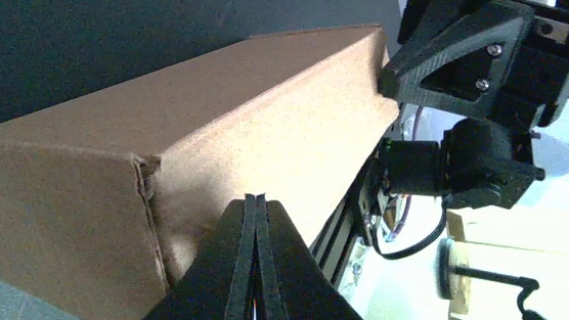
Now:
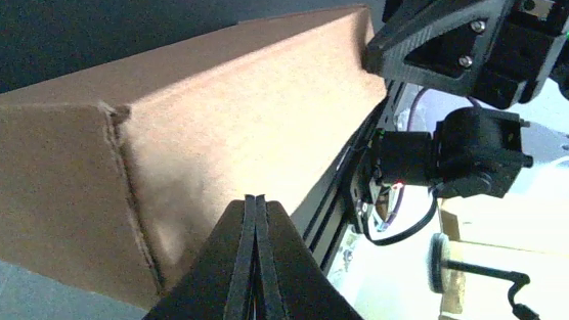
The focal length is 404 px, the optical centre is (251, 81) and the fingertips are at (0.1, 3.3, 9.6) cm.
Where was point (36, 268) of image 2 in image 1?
[53, 300]
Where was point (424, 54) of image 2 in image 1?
[440, 78]
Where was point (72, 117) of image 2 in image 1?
[100, 165]
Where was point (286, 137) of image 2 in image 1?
[303, 174]
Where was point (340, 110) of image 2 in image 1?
[354, 138]
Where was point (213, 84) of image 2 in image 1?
[237, 124]
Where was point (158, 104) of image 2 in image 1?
[186, 152]
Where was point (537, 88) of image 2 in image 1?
[557, 111]
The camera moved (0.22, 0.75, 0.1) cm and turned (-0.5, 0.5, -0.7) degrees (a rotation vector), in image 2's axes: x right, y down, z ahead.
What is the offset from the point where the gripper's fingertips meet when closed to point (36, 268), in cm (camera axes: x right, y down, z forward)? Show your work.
In image 1: (53, 300)
Lens distortion: small
Corrected for the turn = (53, 300) rotated by (0.5, -0.5, 0.7) degrees = (47, 294)
Disparity in y = 294 − 268 = 26 px
Pixels from centre = 294 − 81 = 213 px
Depth = (focal length × move down − pixels from centre × move ahead) / disparity = (404 × 0.75 − 213 × 0.1) / 26 = (303 − 21.3) / 26 = 281.7 / 26 = 10.8 cm
Right of the camera ≈ -5.9 cm
Down from the camera ≈ 5.1 cm
Offset = (right, down, depth) − fingertips = (-5.9, 5.1, 10.8) − (0.1, 3.3, 9.6) = (-6.0, 1.8, 1.2) cm
Between the fingers? no
